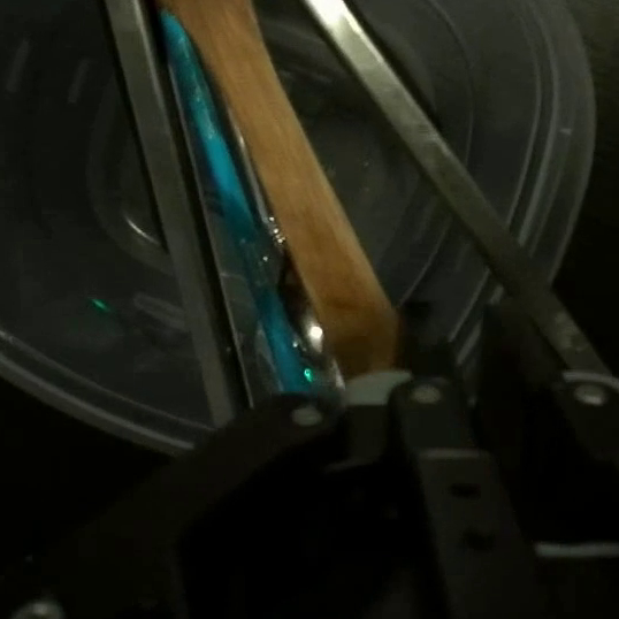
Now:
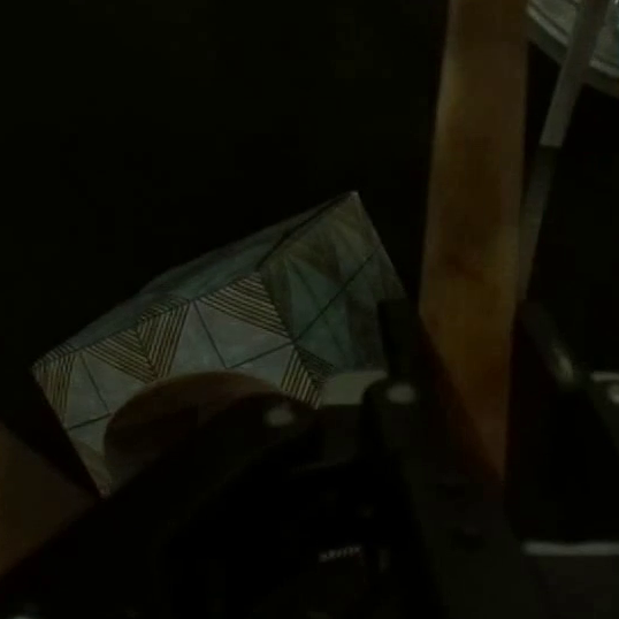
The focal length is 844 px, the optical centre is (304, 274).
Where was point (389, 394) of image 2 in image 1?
on the gripper
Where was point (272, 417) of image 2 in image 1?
on the gripper
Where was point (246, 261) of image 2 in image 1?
out of view
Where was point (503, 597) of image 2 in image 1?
on the gripper
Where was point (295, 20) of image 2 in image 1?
out of view
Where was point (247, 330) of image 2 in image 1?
out of view
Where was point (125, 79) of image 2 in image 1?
out of view
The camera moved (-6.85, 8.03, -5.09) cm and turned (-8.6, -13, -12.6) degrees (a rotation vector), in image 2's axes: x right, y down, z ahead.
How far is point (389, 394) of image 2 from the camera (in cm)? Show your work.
Match in image 1: it moves with the camera, so can't triangulate
Estimated depth ≈ 12.8 cm
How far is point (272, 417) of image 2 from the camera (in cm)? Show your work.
Match in image 1: it moves with the camera, so can't triangulate
Estimated depth ≈ 11.9 cm
